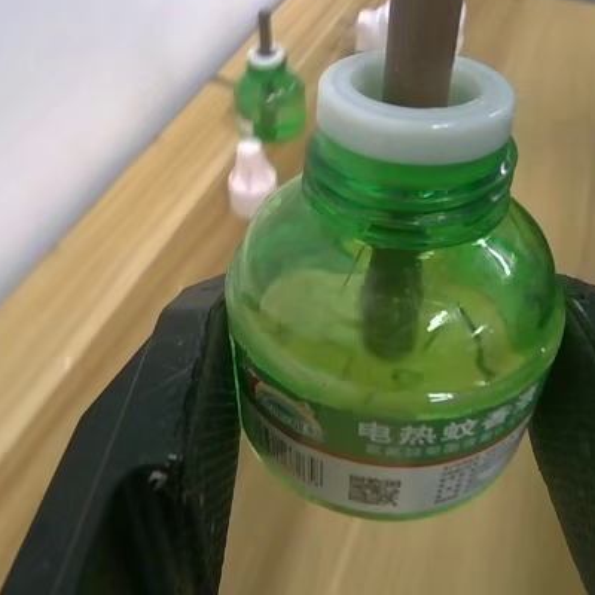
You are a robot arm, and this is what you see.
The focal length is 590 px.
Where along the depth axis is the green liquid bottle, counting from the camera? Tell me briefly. Along the camera's viewing axis, the green liquid bottle is 2.6 in out.
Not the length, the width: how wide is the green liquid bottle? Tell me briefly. The breadth of the green liquid bottle is about 1.7 in.
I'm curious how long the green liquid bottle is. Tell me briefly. In real life, the green liquid bottle is about 2.4 in long.
